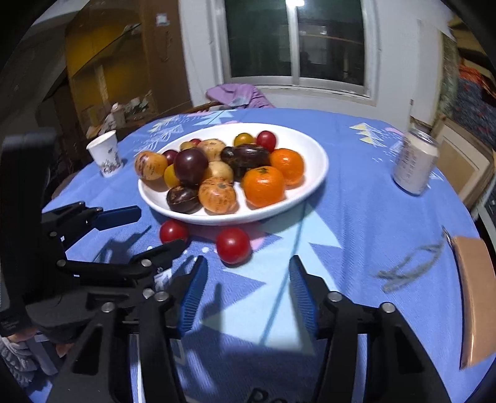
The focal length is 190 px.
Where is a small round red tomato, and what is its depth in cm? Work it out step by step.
Location: (233, 244)
Edge pixels: (229, 227), (237, 263)
Span in pixels = sqrt((237 - 229)^2 + (263 - 227)^2) = 37 px
Physical span: about 3.1 cm
Depth = focal length * physical span / span in pixels = 190 * 3.1 / 37 = 15.9 cm
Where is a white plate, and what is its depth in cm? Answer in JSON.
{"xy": [154, 192], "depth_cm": 22.2}
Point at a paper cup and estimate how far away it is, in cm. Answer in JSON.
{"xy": [102, 148], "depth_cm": 27.9}
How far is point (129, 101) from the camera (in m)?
1.285
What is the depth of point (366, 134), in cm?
36.7
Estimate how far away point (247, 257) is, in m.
0.169
